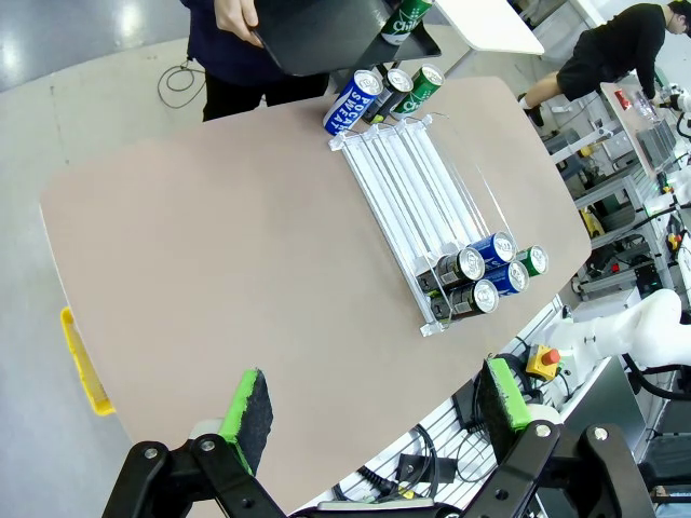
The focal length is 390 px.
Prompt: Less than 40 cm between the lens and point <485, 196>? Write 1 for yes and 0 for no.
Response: 0

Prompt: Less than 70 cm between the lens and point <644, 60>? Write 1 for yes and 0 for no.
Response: 0

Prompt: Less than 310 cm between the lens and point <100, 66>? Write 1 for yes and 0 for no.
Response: 1

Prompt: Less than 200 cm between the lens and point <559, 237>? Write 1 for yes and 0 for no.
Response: 1

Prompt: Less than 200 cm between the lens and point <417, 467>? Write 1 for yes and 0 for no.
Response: 1

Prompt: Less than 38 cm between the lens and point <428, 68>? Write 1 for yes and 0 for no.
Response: 0

